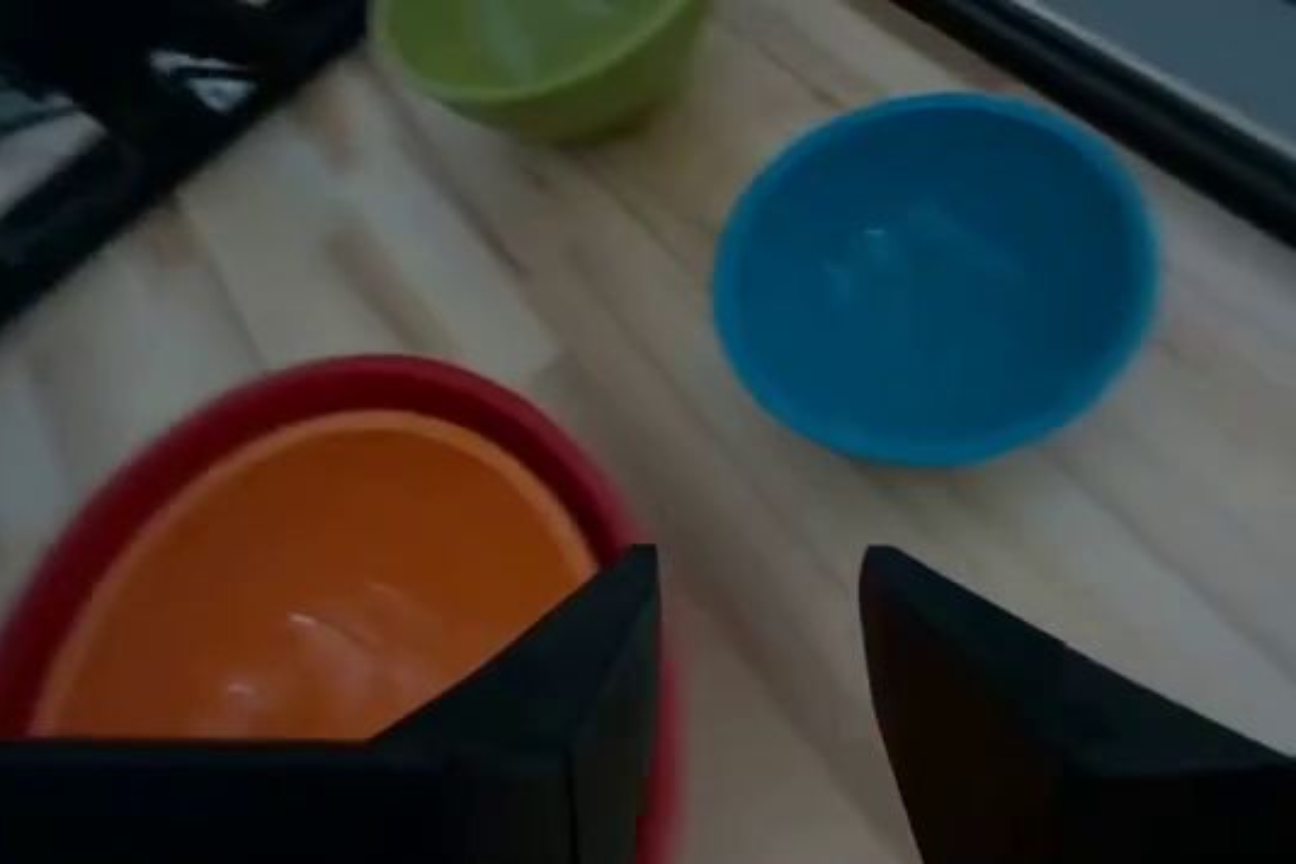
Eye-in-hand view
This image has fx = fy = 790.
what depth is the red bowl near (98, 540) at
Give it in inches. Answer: 11.8 inches
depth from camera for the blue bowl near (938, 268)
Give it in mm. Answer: 343 millimetres
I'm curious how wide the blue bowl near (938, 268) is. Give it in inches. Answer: 6.1 inches
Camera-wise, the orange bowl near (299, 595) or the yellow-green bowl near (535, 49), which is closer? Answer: The orange bowl
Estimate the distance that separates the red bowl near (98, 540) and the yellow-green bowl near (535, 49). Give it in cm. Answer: 34.0 centimetres
